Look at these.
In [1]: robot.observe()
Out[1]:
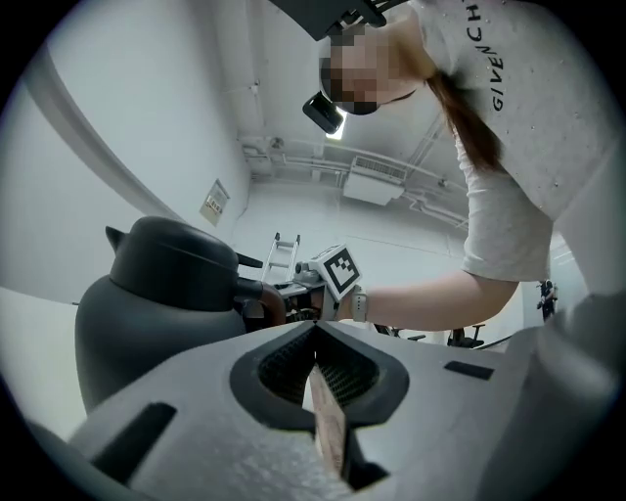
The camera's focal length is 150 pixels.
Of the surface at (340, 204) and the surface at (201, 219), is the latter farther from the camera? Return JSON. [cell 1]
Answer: {"result": false}
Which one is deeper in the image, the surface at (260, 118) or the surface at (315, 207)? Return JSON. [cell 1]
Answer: {"result": "surface at (315, 207)"}
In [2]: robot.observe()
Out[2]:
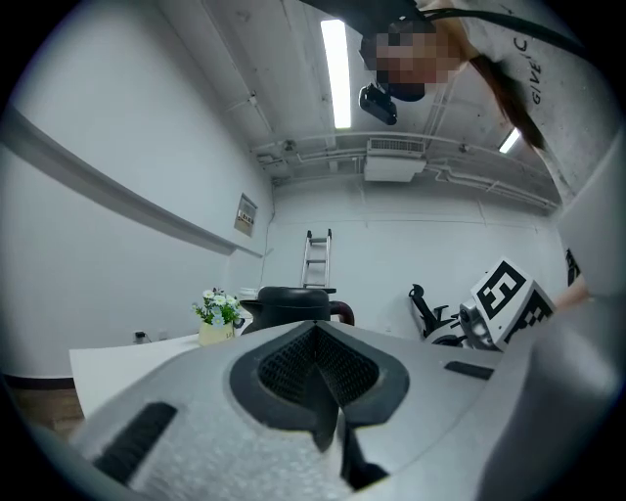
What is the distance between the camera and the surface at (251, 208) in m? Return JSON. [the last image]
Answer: {"result_m": 2.23}
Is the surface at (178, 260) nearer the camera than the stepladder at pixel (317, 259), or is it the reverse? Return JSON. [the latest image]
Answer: {"result": "surface at (178, 260)"}
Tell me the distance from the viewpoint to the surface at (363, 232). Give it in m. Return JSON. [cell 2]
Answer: {"result_m": 2.44}
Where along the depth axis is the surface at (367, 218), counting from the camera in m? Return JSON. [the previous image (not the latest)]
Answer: {"result_m": 2.74}
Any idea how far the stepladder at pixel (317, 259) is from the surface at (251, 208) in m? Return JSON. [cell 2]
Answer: {"result_m": 1.35}
